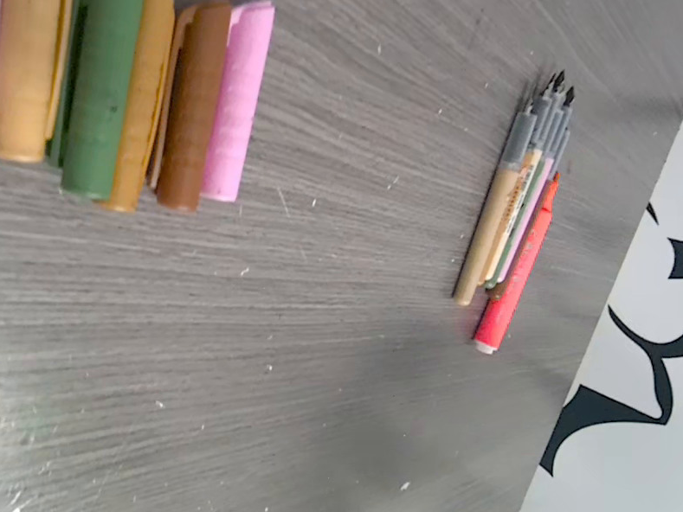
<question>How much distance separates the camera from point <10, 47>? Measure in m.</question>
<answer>About 0.116 m</answer>
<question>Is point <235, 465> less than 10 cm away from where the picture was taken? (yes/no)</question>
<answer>No</answer>
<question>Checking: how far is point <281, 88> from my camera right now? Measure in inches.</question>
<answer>About 8.3 in</answer>
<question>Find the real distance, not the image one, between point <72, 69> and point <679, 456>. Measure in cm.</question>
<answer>About 81.1 cm</answer>
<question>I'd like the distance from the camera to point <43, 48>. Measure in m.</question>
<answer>About 0.121 m</answer>
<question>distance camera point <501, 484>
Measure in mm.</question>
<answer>About 666 mm</answer>
